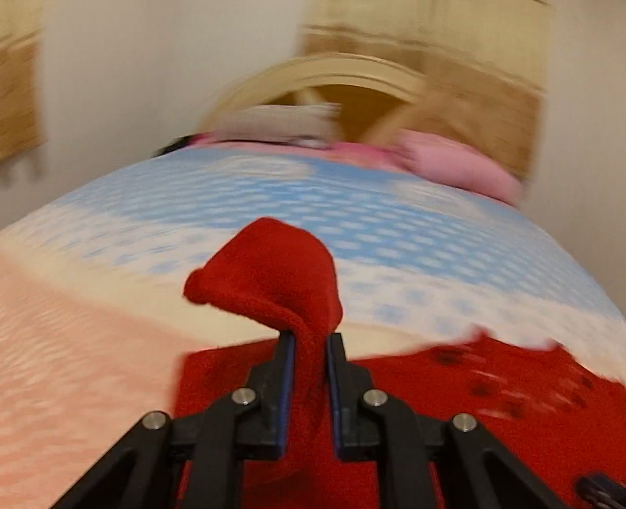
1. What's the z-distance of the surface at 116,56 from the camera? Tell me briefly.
Roughly 113.4cm.
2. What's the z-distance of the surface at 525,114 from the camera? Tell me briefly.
Roughly 122.9cm.
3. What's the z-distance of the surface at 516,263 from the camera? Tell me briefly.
Roughly 52.9cm.
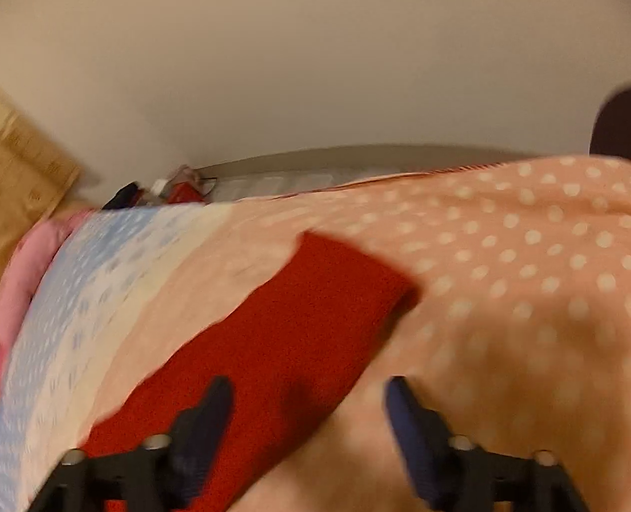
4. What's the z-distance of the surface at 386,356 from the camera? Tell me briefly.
Roughly 14.3cm.
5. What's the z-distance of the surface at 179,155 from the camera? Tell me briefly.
Roughly 169.1cm.
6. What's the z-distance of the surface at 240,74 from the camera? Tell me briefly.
Roughly 100.4cm.
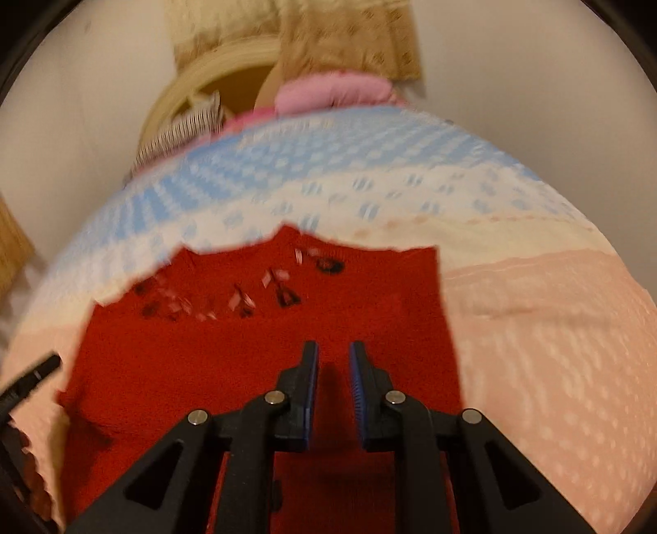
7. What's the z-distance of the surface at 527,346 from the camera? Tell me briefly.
Roughly 13.6cm.
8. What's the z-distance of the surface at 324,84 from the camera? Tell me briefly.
Roughly 84.4cm.
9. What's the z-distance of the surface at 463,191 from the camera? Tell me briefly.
Roughly 28.2cm.
